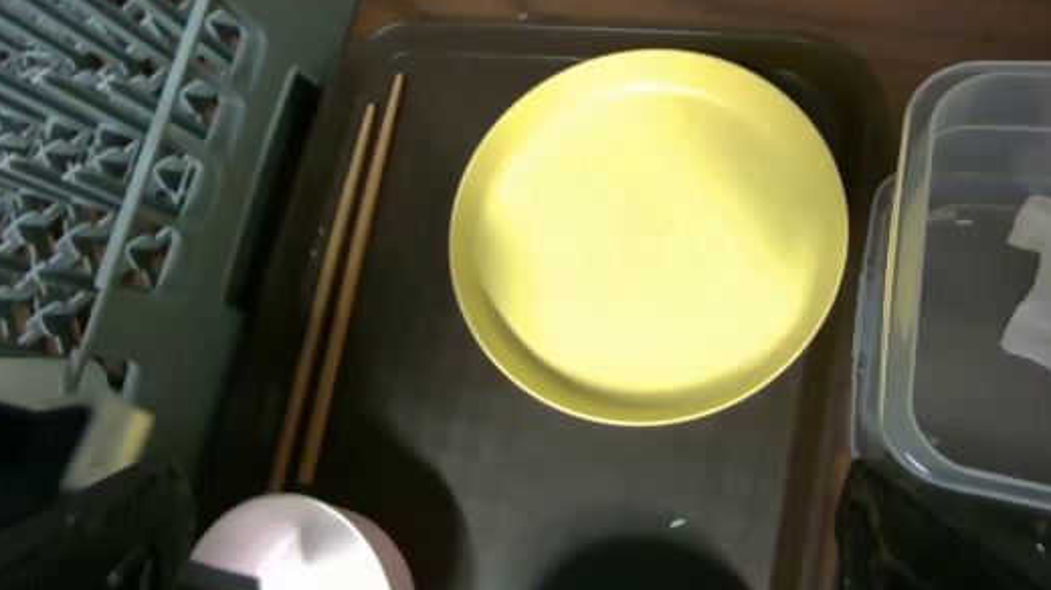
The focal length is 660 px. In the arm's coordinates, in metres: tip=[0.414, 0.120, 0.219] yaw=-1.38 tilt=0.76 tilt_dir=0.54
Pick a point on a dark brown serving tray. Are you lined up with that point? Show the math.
Dark brown serving tray: at (540, 508)
Going straight down, the gripper lands at: (659, 480)
Offset right in the image ≈ -0.057 m
Offset up in the image ≈ -0.014 m
Image right, in the arm's axes = (cos(yaw), sin(yaw)) = (cos(-1.38), sin(-1.38)) = (0.190, -0.982)
Image up, in the arm's axes = (-sin(yaw), cos(yaw)) = (0.982, 0.190)
Move = offset right × image right + offset up × image up = -0.057 × (0.190, -0.982) + (-0.014) × (0.982, 0.190) = (-0.025, 0.053) m
New position = tip + move = (0.414, 0.120) + (-0.025, 0.053) = (0.389, 0.173) m
Distance to move = √((-0.025)² + 0.053²) = 0.059 m
Lined up (within 0.02 m)? 0.059 ≥ 0.02, so no
